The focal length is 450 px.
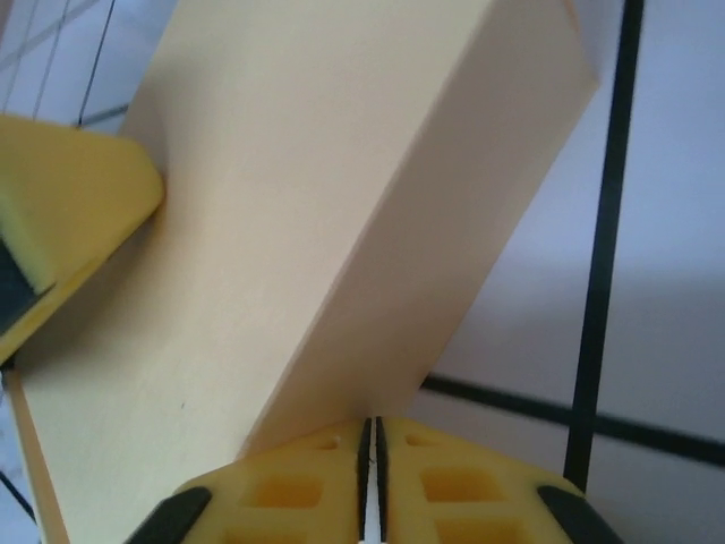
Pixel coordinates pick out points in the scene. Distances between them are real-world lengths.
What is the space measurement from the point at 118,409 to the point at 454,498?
0.245ft

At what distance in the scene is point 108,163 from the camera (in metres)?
0.092

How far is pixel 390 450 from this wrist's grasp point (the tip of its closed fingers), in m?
0.020

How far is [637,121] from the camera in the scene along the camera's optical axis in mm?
86

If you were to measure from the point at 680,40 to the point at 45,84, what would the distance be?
0.410m

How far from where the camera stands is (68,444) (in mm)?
111

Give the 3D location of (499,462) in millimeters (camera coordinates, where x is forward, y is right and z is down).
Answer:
(69, 21, 29)

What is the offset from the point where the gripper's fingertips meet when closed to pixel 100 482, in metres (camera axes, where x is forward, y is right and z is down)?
(0.005, -0.060, 0.011)

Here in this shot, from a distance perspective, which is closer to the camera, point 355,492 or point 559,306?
point 355,492

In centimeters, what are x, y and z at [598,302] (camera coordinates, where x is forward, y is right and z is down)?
(8.3, 4.4, 0.5)

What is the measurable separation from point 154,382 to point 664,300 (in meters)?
0.098

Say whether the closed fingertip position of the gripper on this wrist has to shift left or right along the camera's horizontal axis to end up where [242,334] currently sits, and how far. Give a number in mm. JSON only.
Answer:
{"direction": "left", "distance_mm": 23}

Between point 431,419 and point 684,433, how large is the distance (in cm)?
4.6

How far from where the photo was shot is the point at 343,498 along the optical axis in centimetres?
6.0

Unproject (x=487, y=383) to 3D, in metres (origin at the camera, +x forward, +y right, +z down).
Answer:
(0.092, 0.026, 0.022)

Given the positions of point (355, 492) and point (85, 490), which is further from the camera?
point (85, 490)

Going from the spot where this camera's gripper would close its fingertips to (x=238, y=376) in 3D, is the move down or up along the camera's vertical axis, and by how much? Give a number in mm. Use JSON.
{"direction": "up", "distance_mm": 17}

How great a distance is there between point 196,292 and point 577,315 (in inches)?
2.92

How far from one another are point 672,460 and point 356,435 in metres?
0.052

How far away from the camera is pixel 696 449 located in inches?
2.78

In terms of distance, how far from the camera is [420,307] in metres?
0.086

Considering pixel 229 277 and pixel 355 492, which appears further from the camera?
pixel 229 277

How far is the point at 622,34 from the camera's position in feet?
0.298

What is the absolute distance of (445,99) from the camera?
0.064 m

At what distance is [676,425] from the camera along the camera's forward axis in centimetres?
7.2
